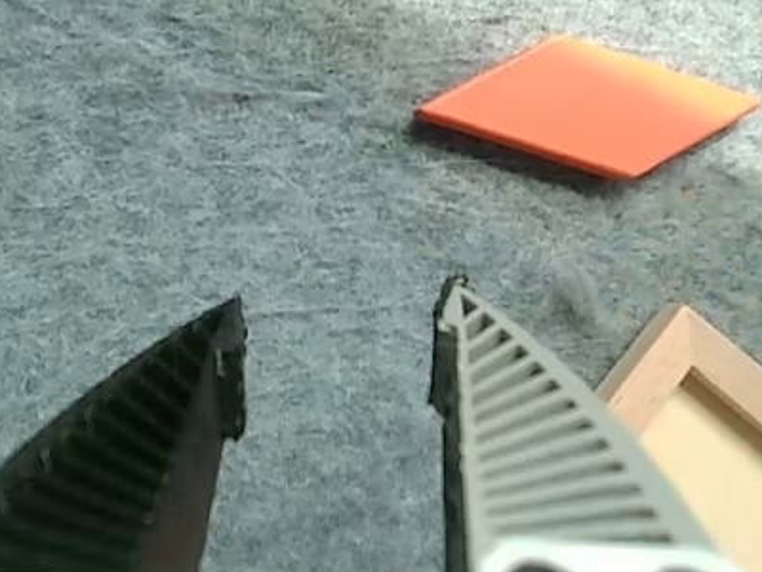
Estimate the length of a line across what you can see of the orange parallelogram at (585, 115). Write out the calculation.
True span ≈ 2.6 cm
Edge pixels: (570, 166), (606, 49)
Span in pixels = √((606 - 570)² + (166 - 49)²) = 122 px
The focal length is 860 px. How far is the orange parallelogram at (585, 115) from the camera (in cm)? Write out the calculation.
Depth = focal length · true span / span in pixels = 860 · 2.6 / 122 = 18.3 cm
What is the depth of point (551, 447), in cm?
9.5
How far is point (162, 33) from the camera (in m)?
0.185
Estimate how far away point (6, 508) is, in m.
0.087
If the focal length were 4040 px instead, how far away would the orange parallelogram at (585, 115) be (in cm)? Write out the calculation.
Depth = focal length · true span / span in pixels = 4040 · 2.6 / 122 = 86.1 cm
